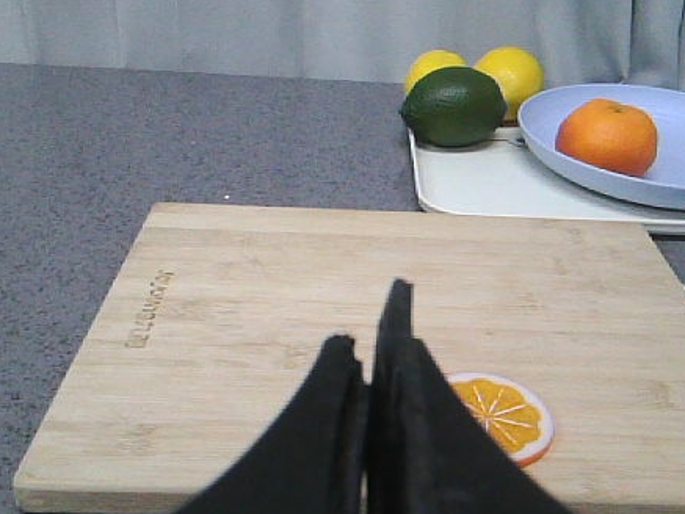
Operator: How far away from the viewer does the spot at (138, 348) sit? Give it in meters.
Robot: About 0.387 m.
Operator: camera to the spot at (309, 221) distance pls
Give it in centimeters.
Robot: About 50.1 cm.
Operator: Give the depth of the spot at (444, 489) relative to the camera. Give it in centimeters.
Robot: About 7.7 cm.
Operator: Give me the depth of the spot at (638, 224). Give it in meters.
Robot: About 0.513 m.
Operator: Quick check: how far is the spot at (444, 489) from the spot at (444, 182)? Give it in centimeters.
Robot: About 52.7 cm.
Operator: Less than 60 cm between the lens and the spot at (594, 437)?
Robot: Yes.
